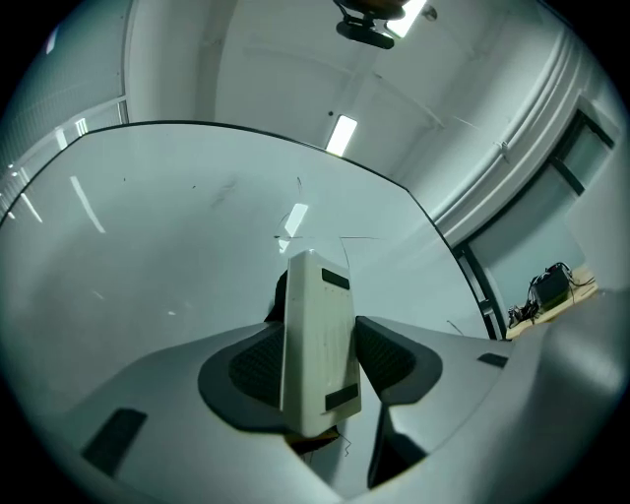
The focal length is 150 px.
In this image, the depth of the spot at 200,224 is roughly 12.3 cm.
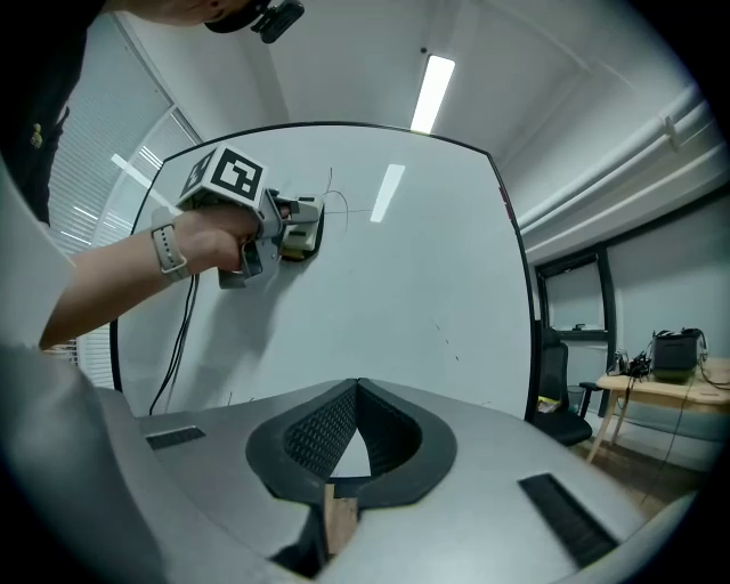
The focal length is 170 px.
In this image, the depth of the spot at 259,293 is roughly 29.3 cm.
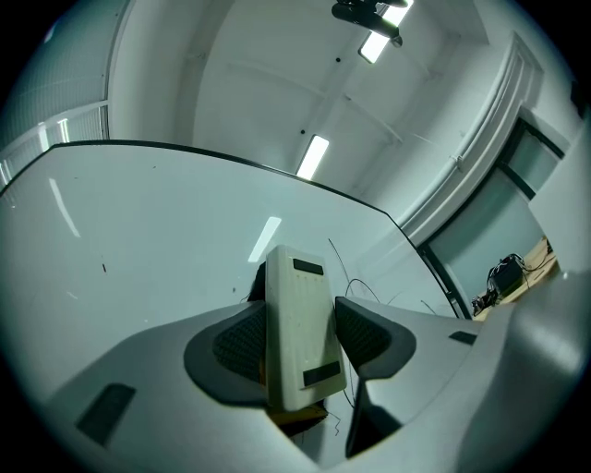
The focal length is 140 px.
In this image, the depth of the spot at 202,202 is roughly 14.9 cm.
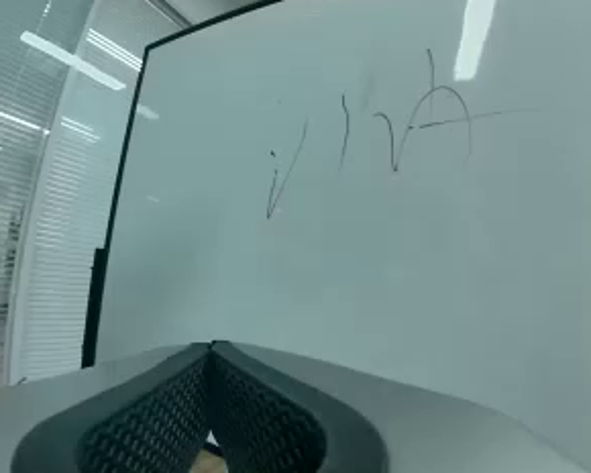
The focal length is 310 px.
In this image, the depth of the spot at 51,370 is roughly 86.1 cm.
